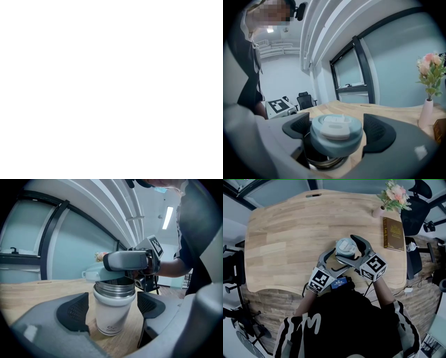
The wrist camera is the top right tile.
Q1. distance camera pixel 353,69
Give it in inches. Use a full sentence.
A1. In this image, the depth of pixel 353,69 is roughly 37.6 in.

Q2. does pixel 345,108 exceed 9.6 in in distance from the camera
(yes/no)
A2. yes

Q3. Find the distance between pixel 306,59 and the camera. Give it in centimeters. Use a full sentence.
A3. Pixel 306,59 has a depth from the camera of 136.9 cm.

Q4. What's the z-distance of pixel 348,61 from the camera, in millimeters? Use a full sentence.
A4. In this image, the depth of pixel 348,61 is roughly 1020 mm.

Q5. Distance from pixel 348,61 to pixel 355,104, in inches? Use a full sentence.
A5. Pixel 355,104 and pixel 348,61 are 33.9 in apart.

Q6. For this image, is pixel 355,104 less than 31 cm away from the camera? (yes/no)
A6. no

